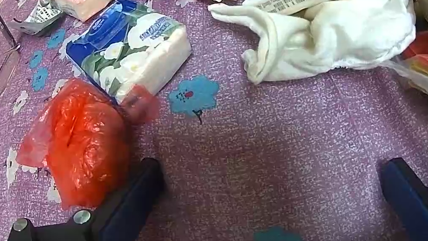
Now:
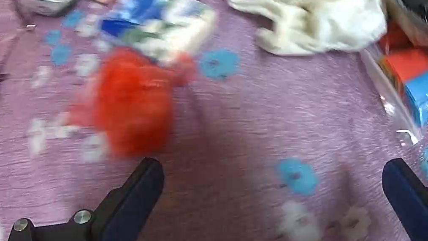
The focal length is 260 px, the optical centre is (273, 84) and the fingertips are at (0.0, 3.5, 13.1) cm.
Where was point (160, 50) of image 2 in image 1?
[116, 82]
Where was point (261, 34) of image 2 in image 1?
[244, 54]
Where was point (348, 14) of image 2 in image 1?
[361, 17]
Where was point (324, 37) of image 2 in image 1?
[328, 51]
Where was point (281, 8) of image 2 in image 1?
[267, 17]
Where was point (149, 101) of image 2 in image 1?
[95, 145]
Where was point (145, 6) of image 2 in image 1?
[110, 26]
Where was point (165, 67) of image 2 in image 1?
[120, 104]
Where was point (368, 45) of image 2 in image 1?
[390, 59]
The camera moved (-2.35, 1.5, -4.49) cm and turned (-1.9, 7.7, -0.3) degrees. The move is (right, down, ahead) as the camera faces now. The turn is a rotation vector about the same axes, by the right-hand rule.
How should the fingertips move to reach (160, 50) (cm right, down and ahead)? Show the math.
Match in image 1: (116, 82)
Lens distortion: too large to triangulate
Estimated depth ≈ 14.3 cm
Right of the camera ≈ -6.7 cm
Down from the camera ≈ -2.0 cm
Offset = (right, down, depth) − fingertips = (-6.7, -2.0, 14.3) − (0.0, 3.5, 13.1) = (-6.7, -5.5, 1.2) cm
If I closed now, would that point be between the fingertips? no
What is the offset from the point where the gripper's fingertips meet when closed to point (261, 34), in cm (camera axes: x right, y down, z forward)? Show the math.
Match in image 1: (244, 54)
Lens distortion: small
Corrected for the turn = (244, 54) rotated by (1.9, -7.7, 0.3) degrees = (208, 44)
Parallax in x = 208 − 261 = -53 px
Pixels from centre = 208 − 273 = -65 px
Depth = (focal length × move right − pixels from centre × move ahead) ÷ parallax = (260 × (-2.35) − (-65) × (-4.49)) ÷ (-53) = (-611 − 291.85) ÷ (-53) = -902.85 ÷ (-53) = 17.0 cm
Right of the camera = (x − centre x) × depth ÷ focal length = (261 − 273) × 17.0 ÷ 260 = -0.8 cm
Down from the camera = (y − centre y) × depth ÷ focal length = (34 − 84) × 17.0 ÷ 260 = -3.3 cm
Offset = (right, down, depth) − fingertips = (-0.8, -3.3, 17.0) − (0.0, 3.5, 13.1) = (-0.8, -6.8, 3.9) cm
If I closed now, would that point be between the fingertips? no
